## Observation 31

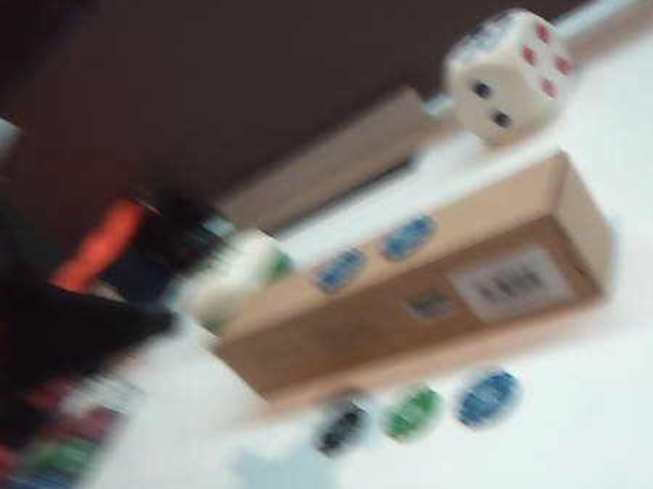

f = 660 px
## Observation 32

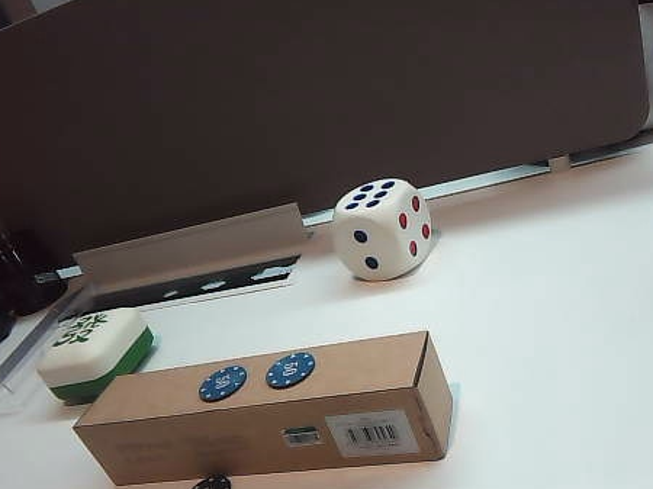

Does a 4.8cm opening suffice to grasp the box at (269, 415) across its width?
No.
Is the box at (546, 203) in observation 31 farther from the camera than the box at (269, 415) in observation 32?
No.
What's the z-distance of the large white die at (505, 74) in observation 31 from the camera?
56.0cm.
